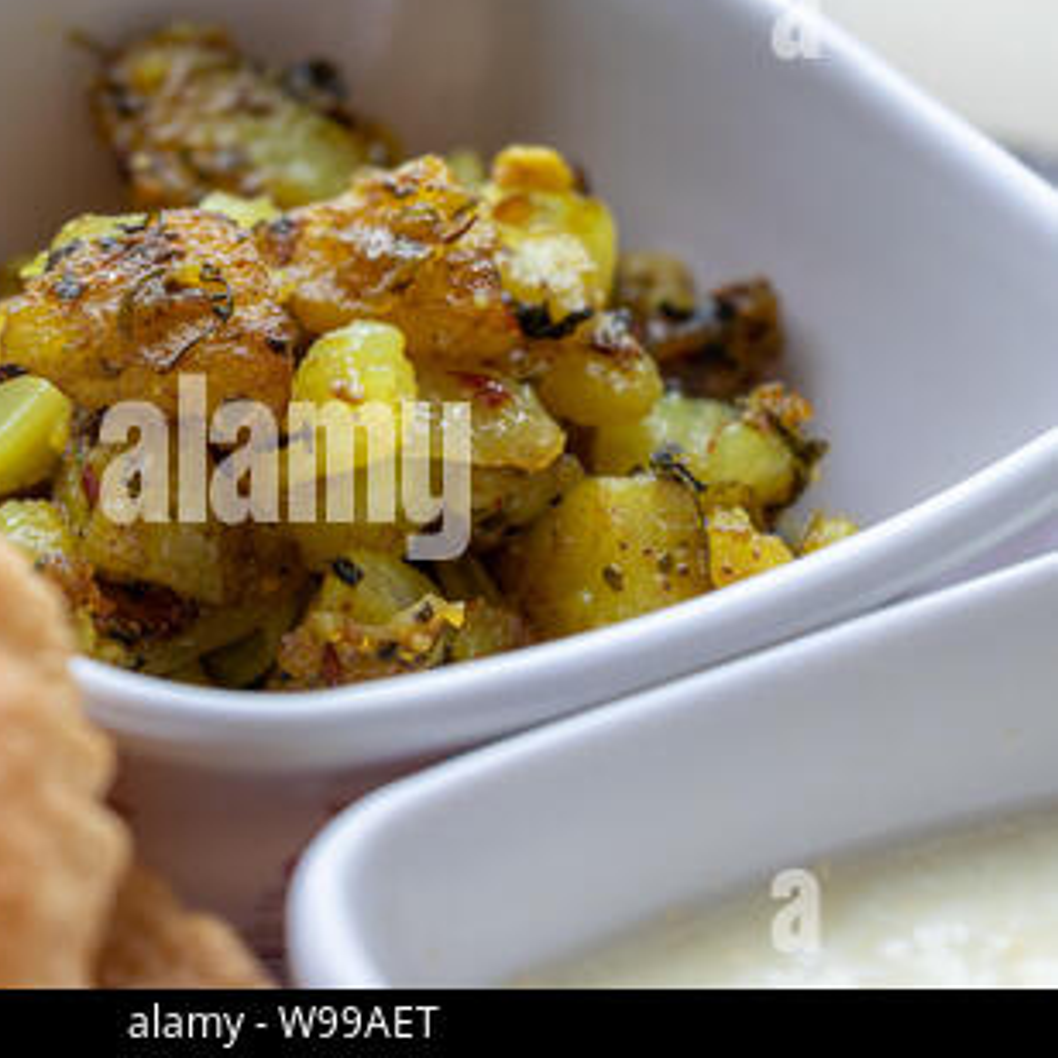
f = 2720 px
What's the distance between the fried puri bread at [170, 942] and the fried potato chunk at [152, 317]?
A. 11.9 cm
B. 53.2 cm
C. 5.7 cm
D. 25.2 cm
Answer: C
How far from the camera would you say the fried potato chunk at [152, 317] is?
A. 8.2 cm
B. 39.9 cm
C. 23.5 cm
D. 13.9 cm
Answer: C
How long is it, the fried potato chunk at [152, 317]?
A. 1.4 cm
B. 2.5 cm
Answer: B
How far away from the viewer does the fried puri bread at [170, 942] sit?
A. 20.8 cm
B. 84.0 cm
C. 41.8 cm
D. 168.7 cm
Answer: A
